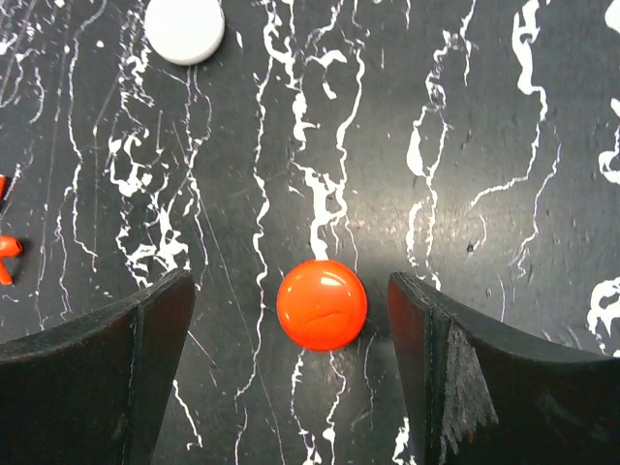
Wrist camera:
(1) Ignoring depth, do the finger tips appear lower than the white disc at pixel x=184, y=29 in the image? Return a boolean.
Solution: true
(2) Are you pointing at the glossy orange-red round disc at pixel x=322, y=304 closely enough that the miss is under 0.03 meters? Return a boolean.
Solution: false
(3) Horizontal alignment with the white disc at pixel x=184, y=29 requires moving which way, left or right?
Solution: left
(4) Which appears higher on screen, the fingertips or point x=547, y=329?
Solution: the fingertips
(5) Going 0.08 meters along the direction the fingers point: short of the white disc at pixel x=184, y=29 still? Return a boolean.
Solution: true
